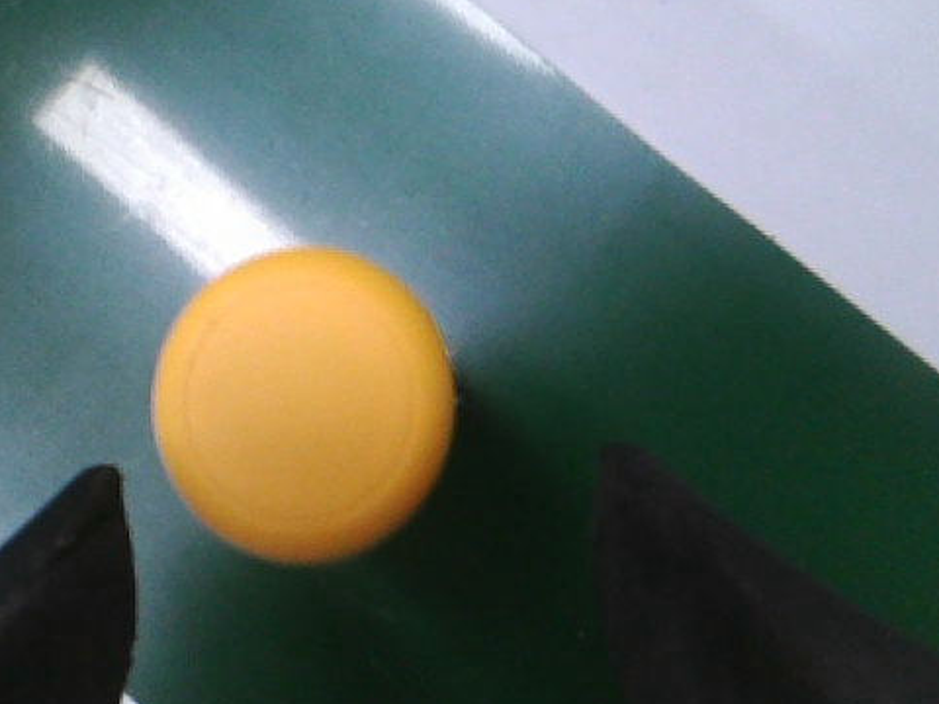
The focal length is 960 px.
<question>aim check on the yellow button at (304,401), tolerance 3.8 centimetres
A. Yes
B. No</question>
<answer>A.</answer>
